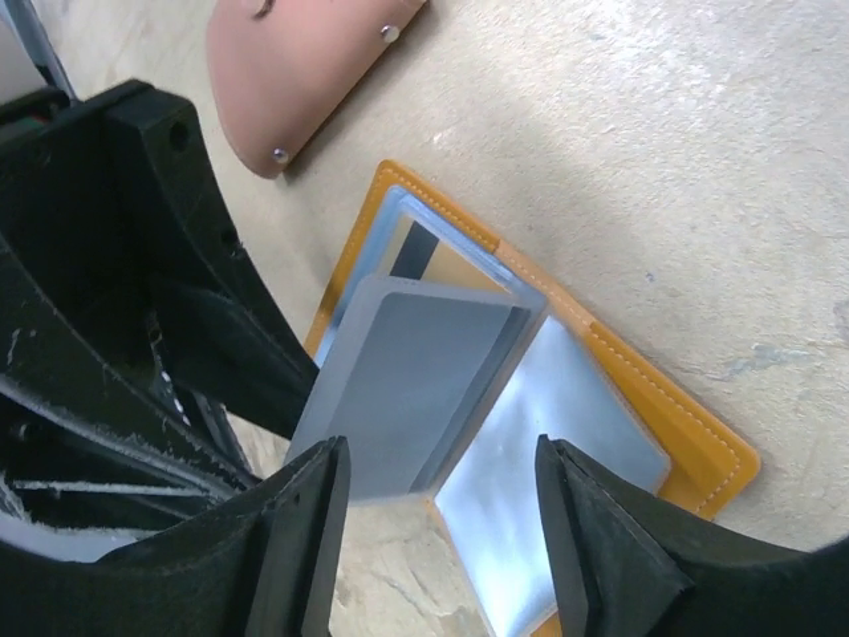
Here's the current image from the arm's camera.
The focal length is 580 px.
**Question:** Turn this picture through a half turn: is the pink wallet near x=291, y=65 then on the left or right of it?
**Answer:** right

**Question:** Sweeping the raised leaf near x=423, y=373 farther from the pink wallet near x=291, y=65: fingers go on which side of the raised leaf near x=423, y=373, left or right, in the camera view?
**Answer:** left

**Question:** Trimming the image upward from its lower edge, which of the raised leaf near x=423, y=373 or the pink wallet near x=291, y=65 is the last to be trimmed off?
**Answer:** the pink wallet

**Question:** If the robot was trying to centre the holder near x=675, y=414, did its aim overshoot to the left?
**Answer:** yes

